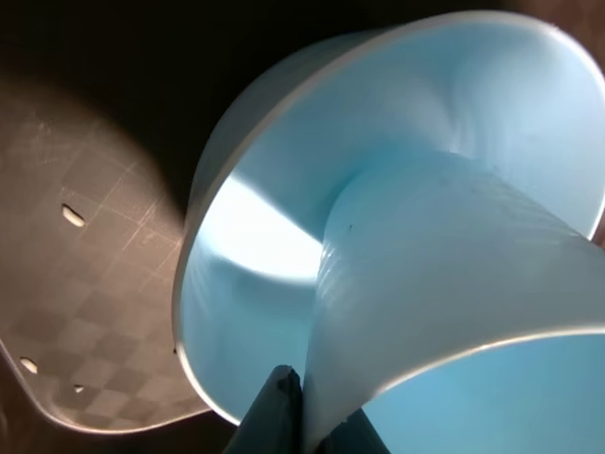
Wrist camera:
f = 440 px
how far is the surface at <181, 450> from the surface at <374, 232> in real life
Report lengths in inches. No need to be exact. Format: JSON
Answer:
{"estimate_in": 5}
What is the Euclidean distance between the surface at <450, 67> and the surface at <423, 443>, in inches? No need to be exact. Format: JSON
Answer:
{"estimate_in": 4}
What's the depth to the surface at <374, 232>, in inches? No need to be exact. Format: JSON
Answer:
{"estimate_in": 4}
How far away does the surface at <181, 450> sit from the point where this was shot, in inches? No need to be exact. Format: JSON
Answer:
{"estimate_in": 7}
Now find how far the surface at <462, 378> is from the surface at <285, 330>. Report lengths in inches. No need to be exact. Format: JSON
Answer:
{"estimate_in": 2}
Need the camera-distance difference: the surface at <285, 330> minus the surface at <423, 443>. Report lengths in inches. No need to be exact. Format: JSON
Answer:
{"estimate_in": 1}
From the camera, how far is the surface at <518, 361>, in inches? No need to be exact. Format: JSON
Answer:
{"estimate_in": 5}
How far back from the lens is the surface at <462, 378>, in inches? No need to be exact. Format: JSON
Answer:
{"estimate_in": 5}
